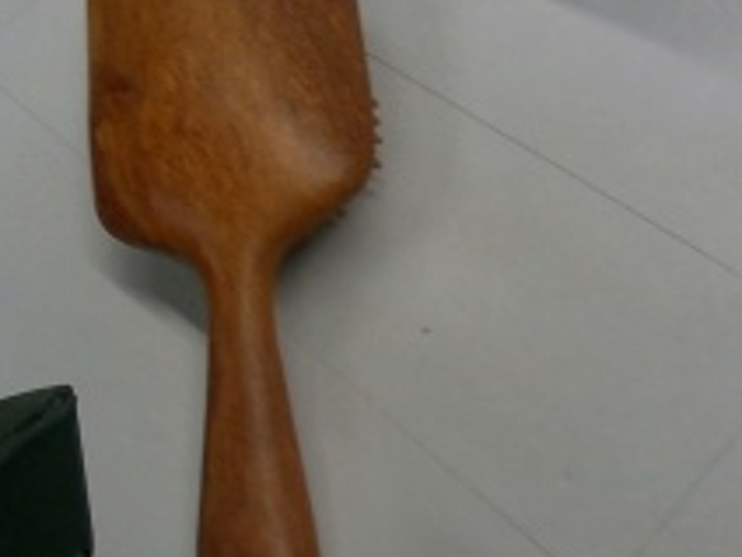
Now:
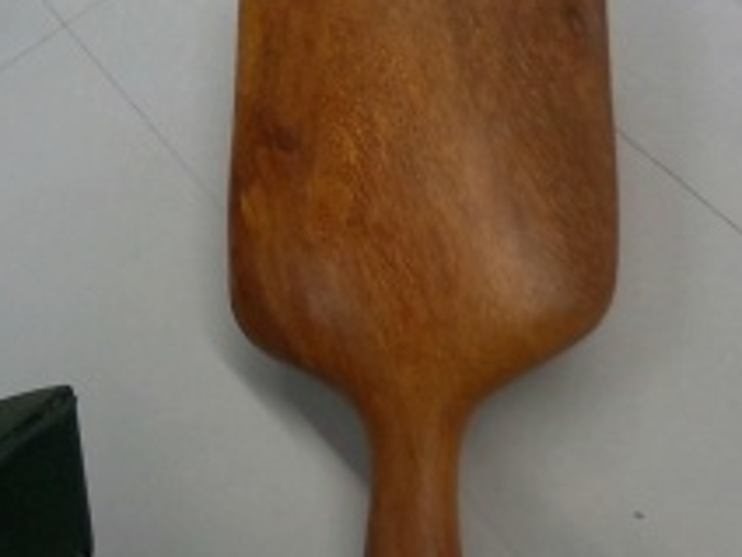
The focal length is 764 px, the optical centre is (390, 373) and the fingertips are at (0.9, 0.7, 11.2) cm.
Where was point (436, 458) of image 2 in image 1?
[251, 286]
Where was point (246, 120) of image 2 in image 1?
[96, 77]
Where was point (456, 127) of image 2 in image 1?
[243, 55]
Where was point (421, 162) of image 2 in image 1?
[220, 82]
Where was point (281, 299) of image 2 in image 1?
[129, 195]
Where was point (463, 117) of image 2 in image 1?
[248, 48]
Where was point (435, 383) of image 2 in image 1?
[244, 231]
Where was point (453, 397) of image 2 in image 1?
[258, 241]
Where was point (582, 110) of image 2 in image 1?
[336, 34]
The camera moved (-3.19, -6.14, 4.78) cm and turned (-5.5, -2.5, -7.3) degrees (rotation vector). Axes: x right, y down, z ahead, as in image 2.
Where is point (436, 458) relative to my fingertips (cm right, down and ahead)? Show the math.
In image 1: (251, 286)
Lens distortion: small
With the camera's turn undone = (251, 286) rotated by (5.5, 2.5, 7.3) degrees = (300, 197)
Parallax in y = 197 - 458 = -261 px
Pixels from centre = 197 - 373 = -176 px
Depth = (focal length * move down - pixels from centre * move ahead) / parallax = (764 * (-6.14) - (-176) * 4.78) / (-261) = (-4690.96 - (-841.28)) / (-261) = -3849.68 / (-261) = 14.7 cm
Right of the camera = (x - centre x) * depth / focal length = (436 - 390) * 14.7 / 764 = 0.9 cm
Down from the camera = (y - centre y) * depth / focal length = (458 - 373) * 14.7 / 764 = 1.6 cm
From the fingertips = (right, down, depth) - fingertips = (0.9, 1.6, 14.7) - (0.9, 0.7, 11.2) = (0.0, 0.9, 3.5) cm
Between the fingers? no
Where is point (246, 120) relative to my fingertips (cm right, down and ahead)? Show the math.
In image 1: (96, 77)
Lens distortion: small
With the camera's turn undone = (96, 77) rotated by (5.5, 2.5, 7.3) degrees = (167, -40)
Parallax in y = -40 - 120 = -160 px
Pixels from centre = -40 - 373 = -413 px
Depth = (focal length * move down - pixels from centre * move ahead) / parallax = (764 * (-6.14) - (-413) * 4.78) / (-160) = (-4690.96 - (-1974.14)) / (-160) = -2716.82 / (-160) = 17.0 cm
Right of the camera = (x - centre x) * depth / focal length = (246 - 390) * 17.0 / 764 = -3.2 cm
Down from the camera = (y - centre y) * depth / focal length = (120 - 373) * 17.0 / 764 = -5.6 cm
From the fingertips = (right, down, depth) - fingertips = (-3.2, -5.6, 17.0) - (0.9, 0.7, 11.2) = (-4.1, -6.3, 5.8) cm
Between the fingers? no
